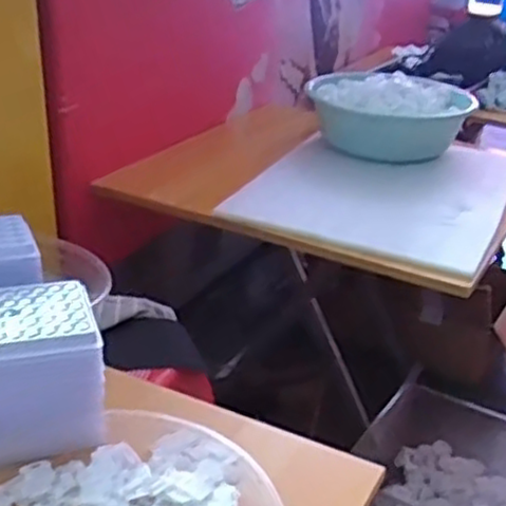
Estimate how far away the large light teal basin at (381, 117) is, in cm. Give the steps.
Edge pixels: (305, 92), (478, 103)
Physical span ≈ 31.9 cm
Apparent span = sqrt((478 - 305)^2 + (103 - 92)^2) = 173 px
Focal length ≈ 760 px
Distance = focal length * physical span / apparent span = 760 * 31.9 / 173 = 140.1 cm
